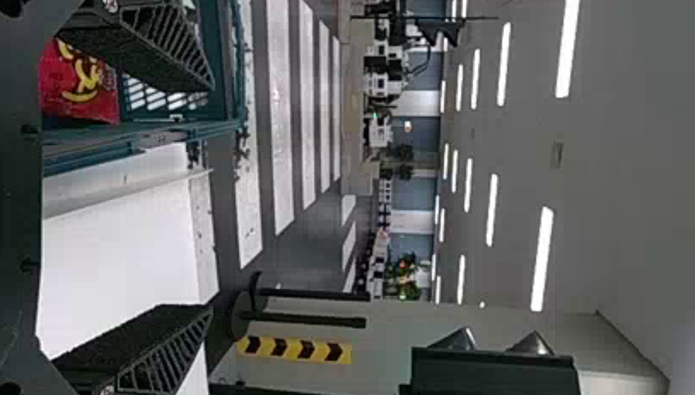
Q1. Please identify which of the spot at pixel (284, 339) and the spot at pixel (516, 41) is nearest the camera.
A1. spot at pixel (284, 339)

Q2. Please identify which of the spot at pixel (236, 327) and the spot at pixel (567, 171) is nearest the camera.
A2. spot at pixel (236, 327)

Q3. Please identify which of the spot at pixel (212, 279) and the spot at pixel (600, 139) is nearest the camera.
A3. spot at pixel (212, 279)

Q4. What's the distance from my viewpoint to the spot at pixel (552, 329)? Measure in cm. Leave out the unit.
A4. 267

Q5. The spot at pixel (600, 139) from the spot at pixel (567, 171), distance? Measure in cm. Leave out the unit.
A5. 61

